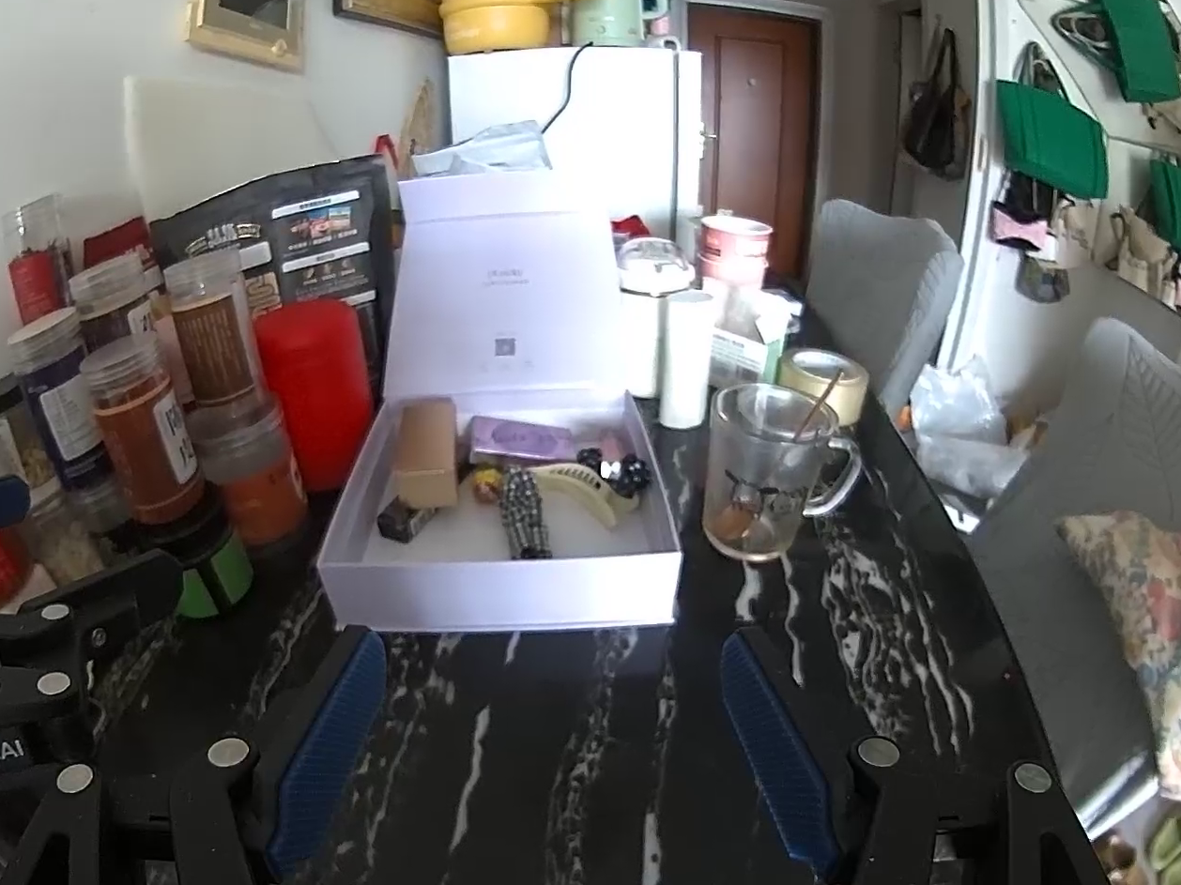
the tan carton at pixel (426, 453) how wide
4.8 cm

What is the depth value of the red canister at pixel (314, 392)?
43.2 cm

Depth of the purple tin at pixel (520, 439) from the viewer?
49.8 cm

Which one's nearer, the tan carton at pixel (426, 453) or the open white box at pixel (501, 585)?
the open white box

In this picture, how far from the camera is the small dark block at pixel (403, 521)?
42.0 cm

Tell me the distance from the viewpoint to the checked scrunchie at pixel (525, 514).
42.0 cm

